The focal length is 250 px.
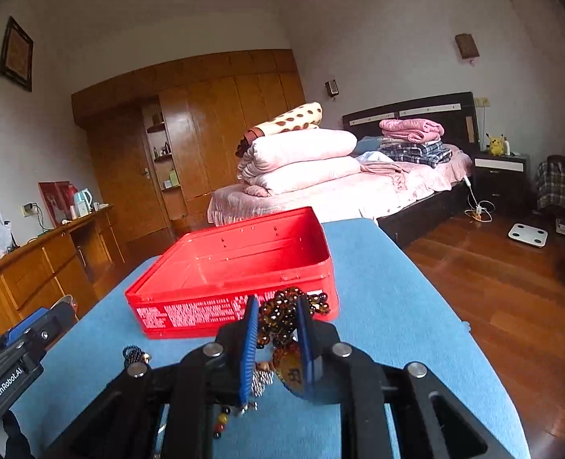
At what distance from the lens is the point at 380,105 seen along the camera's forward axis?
256.5 centimetres

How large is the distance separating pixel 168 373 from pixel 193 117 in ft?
12.094

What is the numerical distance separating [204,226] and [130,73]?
259.8cm

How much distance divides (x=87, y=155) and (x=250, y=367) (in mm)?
4254

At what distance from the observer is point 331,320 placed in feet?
0.787

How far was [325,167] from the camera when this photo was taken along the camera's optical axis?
4.432ft

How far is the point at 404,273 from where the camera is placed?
28.9 cm

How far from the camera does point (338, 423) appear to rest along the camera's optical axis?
0.128 meters

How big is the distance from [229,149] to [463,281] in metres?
3.313

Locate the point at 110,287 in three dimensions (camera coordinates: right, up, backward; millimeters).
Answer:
(-1189, -386, -1383)

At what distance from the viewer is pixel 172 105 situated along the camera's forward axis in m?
2.963

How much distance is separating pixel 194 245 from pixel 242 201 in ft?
3.427

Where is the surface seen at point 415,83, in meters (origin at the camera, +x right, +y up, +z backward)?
(1.402, 1.559, -2.030)

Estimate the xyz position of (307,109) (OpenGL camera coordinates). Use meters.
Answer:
(0.147, 0.704, -1.330)

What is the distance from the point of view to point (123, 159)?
10.532 feet

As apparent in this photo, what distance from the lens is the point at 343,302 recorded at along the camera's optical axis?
264 millimetres

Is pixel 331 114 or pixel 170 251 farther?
pixel 331 114

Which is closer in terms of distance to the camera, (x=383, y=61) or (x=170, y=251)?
(x=170, y=251)

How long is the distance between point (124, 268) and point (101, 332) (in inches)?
80.90

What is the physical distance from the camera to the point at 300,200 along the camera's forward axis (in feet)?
3.639

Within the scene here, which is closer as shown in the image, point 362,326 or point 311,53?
point 362,326

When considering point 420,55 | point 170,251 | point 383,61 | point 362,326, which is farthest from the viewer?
point 383,61

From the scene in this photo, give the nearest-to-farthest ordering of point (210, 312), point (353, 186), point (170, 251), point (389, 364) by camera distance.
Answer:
point (389, 364), point (210, 312), point (170, 251), point (353, 186)
